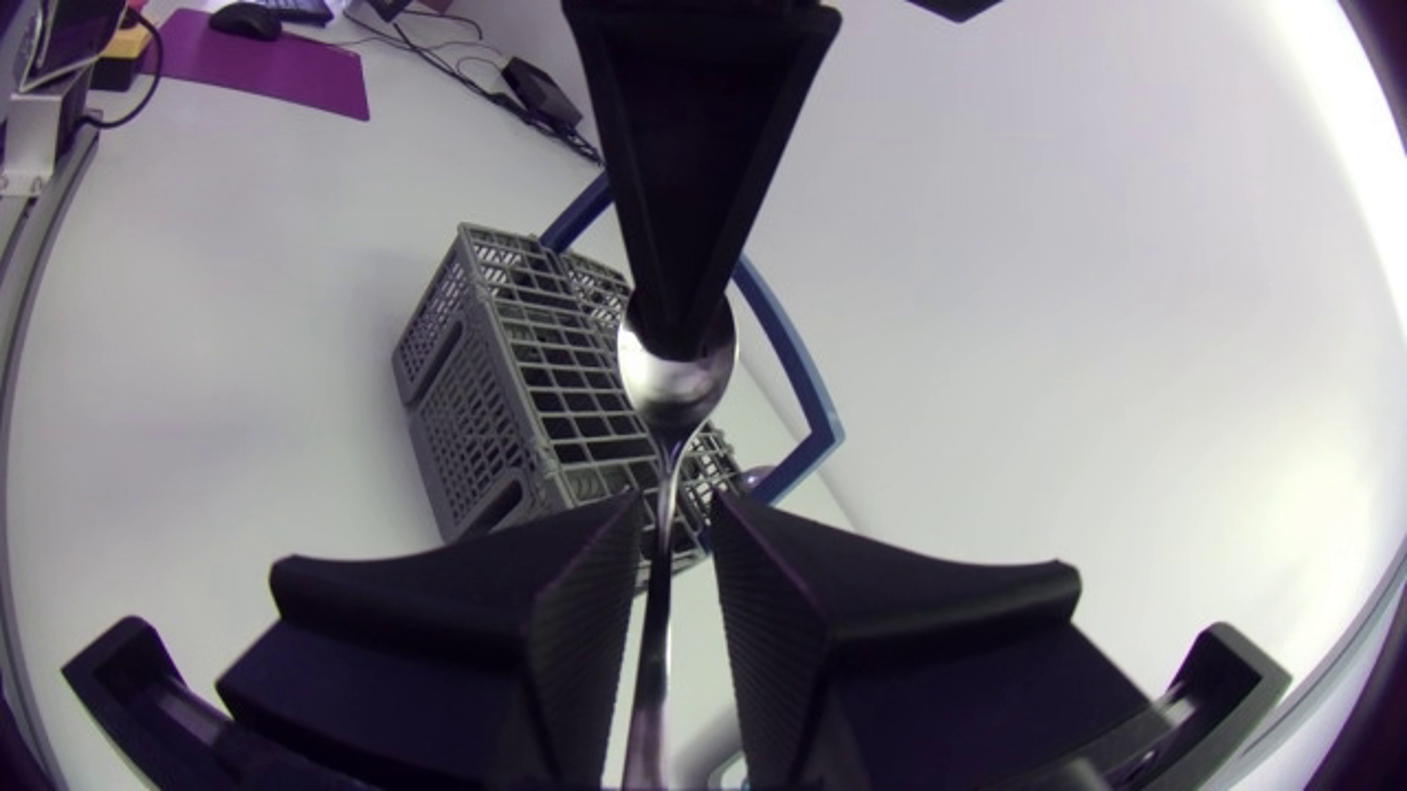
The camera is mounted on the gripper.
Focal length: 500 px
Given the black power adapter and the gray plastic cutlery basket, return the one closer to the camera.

The gray plastic cutlery basket is closer to the camera.

